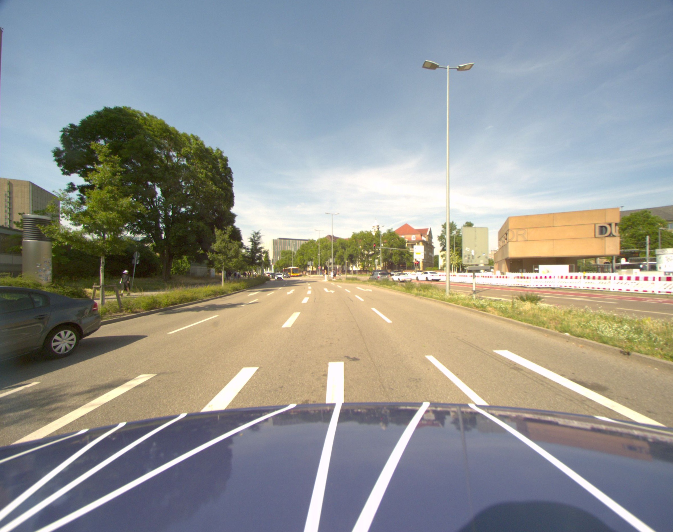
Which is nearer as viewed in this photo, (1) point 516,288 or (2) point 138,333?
(2) point 138,333

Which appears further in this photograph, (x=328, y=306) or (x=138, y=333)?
(x=328, y=306)

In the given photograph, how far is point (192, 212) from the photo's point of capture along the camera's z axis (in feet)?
94.1

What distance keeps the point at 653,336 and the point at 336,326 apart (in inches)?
282

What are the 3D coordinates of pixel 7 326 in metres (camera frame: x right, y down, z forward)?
(-5.33, 0.99, 4.20)

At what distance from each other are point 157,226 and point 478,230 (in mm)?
31311

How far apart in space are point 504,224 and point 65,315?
4057cm

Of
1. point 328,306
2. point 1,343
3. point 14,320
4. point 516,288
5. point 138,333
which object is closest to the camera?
point 1,343

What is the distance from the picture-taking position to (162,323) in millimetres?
9188

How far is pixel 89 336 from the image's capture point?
5.59 metres

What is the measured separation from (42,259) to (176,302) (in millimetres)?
6759

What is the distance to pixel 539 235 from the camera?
28.3 metres

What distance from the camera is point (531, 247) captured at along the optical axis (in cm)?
2855

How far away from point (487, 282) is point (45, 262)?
113 ft

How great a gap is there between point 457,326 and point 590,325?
128 inches

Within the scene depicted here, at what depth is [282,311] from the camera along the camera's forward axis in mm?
11301

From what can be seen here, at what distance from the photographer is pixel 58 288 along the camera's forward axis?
13.2 m

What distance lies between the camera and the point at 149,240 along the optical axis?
999 inches

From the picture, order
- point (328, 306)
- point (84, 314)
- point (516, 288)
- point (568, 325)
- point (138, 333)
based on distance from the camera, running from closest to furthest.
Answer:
1. point (84, 314)
2. point (568, 325)
3. point (138, 333)
4. point (328, 306)
5. point (516, 288)

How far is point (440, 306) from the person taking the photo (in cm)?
1098

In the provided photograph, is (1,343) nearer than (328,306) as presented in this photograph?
Yes

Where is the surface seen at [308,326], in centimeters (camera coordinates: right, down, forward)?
(-89, 188, 791)

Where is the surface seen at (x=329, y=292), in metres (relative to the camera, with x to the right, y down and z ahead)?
(-0.60, 2.13, 20.93)
